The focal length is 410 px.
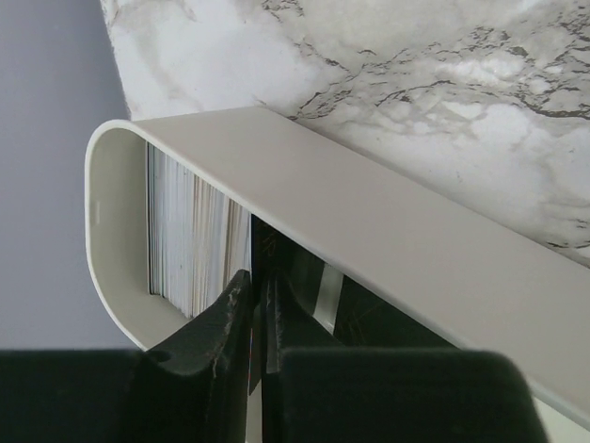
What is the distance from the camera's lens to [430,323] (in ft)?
0.333

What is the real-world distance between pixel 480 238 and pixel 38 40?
11.14 inches

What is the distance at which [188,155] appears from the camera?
0.139 m

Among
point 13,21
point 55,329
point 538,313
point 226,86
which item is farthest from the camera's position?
point 55,329

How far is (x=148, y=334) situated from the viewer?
0.182m

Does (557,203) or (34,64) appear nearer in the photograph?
(557,203)

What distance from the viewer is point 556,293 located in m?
0.126

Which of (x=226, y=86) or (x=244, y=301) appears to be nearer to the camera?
(x=244, y=301)

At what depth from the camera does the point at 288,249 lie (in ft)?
0.512

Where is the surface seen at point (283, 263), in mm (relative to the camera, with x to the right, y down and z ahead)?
(-4, 16, 157)

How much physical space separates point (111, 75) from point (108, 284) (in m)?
0.162

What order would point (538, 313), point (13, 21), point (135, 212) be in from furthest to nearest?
1. point (13, 21)
2. point (135, 212)
3. point (538, 313)

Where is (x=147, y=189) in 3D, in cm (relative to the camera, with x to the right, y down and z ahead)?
(-6.7, -1.4, 18.3)

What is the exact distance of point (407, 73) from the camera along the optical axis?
0.520 feet

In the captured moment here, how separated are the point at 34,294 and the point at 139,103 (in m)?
0.142

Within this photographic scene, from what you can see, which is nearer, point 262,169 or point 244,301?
point 244,301

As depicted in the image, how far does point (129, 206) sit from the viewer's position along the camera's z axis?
0.594ft

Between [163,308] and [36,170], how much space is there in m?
0.142

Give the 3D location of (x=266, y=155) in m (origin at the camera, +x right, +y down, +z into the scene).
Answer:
(-0.011, -0.025, 0.156)

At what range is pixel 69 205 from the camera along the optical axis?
0.275 metres

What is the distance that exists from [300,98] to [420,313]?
12.0 centimetres

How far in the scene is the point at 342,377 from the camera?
33 mm
